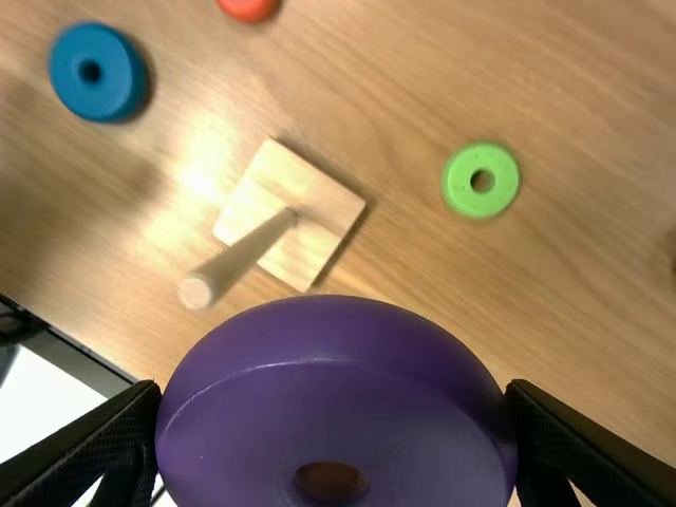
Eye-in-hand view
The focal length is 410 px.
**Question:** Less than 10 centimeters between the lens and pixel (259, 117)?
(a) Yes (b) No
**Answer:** (b) No

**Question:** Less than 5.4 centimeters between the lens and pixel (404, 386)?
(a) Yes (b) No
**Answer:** (b) No

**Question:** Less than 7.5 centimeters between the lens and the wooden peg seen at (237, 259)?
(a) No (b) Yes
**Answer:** (a) No

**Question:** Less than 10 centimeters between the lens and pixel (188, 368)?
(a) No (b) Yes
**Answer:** (b) Yes

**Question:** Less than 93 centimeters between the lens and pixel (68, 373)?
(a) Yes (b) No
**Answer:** (a) Yes

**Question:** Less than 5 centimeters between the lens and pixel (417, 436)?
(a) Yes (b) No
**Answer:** (b) No

